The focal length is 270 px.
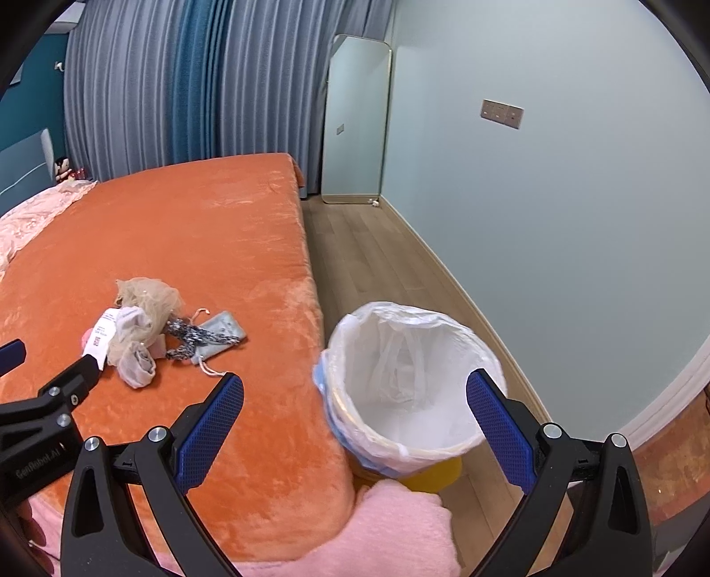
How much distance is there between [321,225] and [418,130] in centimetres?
89.9

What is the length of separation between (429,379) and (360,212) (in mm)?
1746

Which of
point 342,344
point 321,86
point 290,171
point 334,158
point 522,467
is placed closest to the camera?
point 522,467

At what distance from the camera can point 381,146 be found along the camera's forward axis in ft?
6.521

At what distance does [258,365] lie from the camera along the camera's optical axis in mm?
362

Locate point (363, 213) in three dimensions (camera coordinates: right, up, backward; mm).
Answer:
(53, 644, -2020)

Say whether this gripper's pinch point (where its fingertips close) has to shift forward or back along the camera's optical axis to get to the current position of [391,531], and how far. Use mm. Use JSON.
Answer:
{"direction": "forward", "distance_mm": 66}

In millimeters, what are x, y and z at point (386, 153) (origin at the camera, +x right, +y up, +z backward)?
(237, 1157, -1975)

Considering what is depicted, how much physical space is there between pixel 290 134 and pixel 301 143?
0.112 metres

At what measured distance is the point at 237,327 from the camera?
395 mm

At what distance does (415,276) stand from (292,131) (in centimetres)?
140.0

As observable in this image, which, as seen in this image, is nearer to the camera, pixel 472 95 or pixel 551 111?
pixel 551 111

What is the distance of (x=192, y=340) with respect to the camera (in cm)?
35.5

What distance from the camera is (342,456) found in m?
0.290

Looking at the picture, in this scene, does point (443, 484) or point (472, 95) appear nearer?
point (443, 484)

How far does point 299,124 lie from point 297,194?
115.2 cm

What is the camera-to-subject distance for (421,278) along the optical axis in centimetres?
144.1

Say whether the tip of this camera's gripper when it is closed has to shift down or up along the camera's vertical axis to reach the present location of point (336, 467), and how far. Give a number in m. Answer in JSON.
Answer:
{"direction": "down", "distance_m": 0.159}

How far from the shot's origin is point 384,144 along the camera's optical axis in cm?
197.8

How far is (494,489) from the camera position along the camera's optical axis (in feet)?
2.078

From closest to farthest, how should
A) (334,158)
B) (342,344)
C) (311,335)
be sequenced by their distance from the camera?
1. (342,344)
2. (311,335)
3. (334,158)

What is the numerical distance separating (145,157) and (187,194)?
1374 millimetres

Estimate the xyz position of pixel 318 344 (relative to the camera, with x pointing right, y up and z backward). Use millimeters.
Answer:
(-60, -73, -429)

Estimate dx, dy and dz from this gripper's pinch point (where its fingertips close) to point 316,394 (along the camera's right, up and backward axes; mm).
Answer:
(-54, -90, -214)

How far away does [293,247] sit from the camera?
0.630 metres

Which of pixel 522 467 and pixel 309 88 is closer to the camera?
pixel 522 467

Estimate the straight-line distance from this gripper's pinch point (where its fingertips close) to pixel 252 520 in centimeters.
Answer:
23.8
